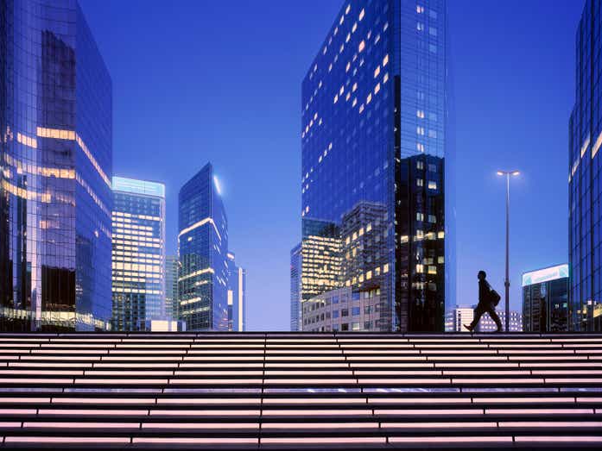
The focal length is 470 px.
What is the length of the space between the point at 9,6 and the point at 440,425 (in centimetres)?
6283

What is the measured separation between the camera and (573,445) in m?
8.30

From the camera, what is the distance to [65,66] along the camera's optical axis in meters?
69.3

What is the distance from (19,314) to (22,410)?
5409 cm

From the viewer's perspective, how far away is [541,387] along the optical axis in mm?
10532

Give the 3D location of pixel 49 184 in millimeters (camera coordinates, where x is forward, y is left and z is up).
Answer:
(67197, 36155, 5842)

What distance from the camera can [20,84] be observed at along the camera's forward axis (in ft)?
197

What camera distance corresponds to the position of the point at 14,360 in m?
11.6

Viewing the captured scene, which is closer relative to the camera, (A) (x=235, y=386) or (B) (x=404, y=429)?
(B) (x=404, y=429)

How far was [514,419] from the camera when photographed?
913cm

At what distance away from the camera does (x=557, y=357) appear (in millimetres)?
12508

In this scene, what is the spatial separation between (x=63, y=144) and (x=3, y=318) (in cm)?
3040

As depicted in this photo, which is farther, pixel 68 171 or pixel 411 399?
pixel 68 171

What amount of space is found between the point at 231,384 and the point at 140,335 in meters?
4.83

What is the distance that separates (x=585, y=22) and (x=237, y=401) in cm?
4349

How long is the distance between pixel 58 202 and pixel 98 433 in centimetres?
6776

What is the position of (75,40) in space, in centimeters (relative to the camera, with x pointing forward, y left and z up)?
(7184, 3465, 2854)

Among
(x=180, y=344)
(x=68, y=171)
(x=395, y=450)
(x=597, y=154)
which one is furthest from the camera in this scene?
(x=68, y=171)

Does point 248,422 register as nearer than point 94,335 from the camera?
Yes

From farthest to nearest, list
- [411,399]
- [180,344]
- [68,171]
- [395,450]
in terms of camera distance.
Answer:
[68,171]
[180,344]
[411,399]
[395,450]

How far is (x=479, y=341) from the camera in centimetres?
1384

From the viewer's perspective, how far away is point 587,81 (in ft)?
124

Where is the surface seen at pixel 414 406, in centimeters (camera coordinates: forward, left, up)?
(953, -229, -367)
